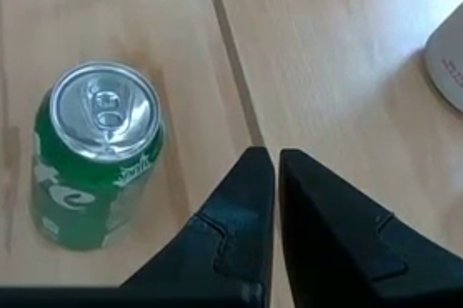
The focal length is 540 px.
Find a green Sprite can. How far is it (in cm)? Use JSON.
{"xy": [99, 120], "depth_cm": 25.4}
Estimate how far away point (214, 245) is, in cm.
6.7
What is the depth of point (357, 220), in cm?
7.4
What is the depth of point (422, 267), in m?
0.062
